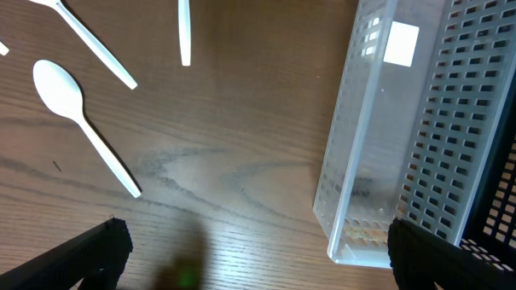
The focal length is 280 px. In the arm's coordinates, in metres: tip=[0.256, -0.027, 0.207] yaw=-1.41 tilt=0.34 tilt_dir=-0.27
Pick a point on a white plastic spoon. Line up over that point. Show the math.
White plastic spoon: pixel (183, 14)
Going straight down, the gripper lands at: (225, 138)
Error right in the picture ≈ -0.043 m
Error up in the picture ≈ 0.131 m
Picture right, in the arm's axes = (cos(yaw), sin(yaw)) = (cos(-1.41), sin(-1.41)) = (0.160, -0.987)
Picture up, in the arm's axes = (-sin(yaw), cos(yaw)) = (0.987, 0.160)
Move = error right × picture right + error up × picture up = -0.043 × (0.160, -0.987) + 0.131 × (0.987, 0.160) = (0.122, 0.063) m
New position = tip + move = (0.256, -0.027) + (0.122, 0.063) = (0.378, 0.036) m
Length of the move = √(0.122² + 0.063²) = 0.137 m
Lined up before the move (within 0.02 m)? 0.137 ≥ 0.02, so no
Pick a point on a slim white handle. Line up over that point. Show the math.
Slim white handle: pixel (89, 38)
Going straight down, the gripper lands at: (225, 138)
Error right in the picture ≈ -0.136 m
Error up in the picture ≈ 0.102 m
Picture right, in the arm's axes = (cos(yaw), sin(yaw)) = (cos(-1.41), sin(-1.41)) = (0.160, -0.987)
Picture up, in the arm's axes = (-sin(yaw), cos(yaw)) = (0.987, 0.160)
Move = error right × picture right + error up × picture up = -0.136 × (0.160, -0.987) + 0.102 × (0.987, 0.160) = (0.079, 0.151) m
New position = tip + move = (0.256, -0.027) + (0.079, 0.151) = (0.335, 0.124) m
Length of the move = √(0.079² + 0.151²) = 0.170 m
Lined up before the move (within 0.02 m)? 0.170 ≥ 0.02, so no
